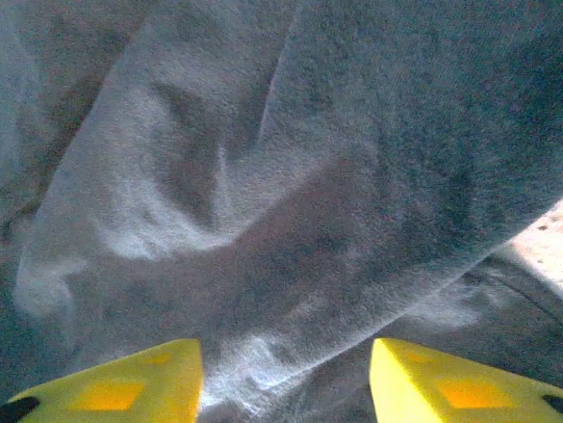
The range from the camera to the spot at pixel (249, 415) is 19.1 cm.
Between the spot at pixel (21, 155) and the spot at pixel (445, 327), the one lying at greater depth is the spot at pixel (21, 155).
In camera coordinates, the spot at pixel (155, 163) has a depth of 16.8 cm.
